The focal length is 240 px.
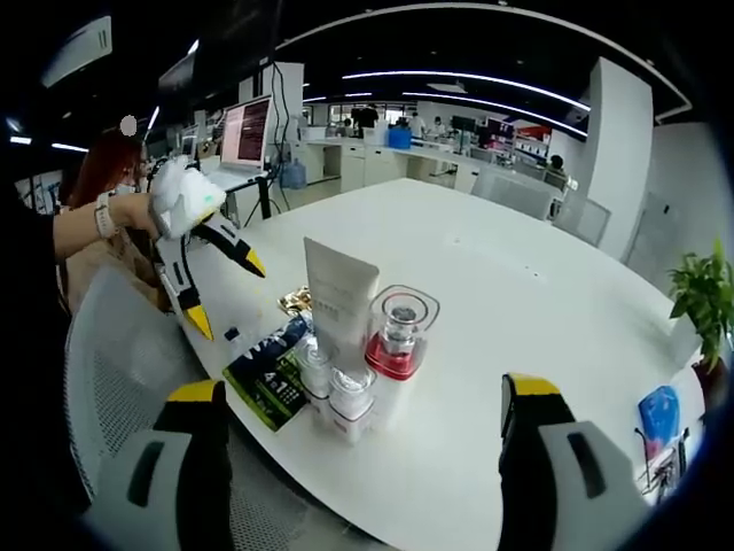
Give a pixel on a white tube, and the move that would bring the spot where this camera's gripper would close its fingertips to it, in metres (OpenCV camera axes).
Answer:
(340, 296), offset (-0.028, -0.041, 0.028)

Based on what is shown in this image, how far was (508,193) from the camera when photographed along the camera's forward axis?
1.006 meters

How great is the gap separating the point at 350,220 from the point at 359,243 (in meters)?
0.142

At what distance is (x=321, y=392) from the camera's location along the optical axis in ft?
0.545

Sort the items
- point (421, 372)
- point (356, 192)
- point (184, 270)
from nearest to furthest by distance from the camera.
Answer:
point (184, 270) → point (421, 372) → point (356, 192)

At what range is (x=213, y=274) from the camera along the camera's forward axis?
1.395 feet

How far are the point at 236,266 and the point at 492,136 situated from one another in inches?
183.37

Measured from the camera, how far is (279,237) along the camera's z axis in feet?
1.859

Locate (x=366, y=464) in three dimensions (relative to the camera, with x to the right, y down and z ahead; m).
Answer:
(0.001, 0.186, 0.183)

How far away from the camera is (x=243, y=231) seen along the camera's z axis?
0.592 m

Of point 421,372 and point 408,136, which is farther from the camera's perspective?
point 408,136

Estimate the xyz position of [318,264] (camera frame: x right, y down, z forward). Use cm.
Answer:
(-3.1, -0.7, 15.8)

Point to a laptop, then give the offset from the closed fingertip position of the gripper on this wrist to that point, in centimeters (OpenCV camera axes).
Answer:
[246, 132], offset (-38.5, -50.1, 46.8)

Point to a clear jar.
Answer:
(398, 327)

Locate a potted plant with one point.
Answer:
[701,290]

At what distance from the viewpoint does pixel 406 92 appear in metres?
4.541

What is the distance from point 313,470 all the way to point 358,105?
6.368 m

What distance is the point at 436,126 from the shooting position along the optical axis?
4599 mm

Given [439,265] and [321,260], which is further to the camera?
[439,265]

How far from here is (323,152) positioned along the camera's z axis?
3.441 meters

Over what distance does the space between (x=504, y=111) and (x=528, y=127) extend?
650mm
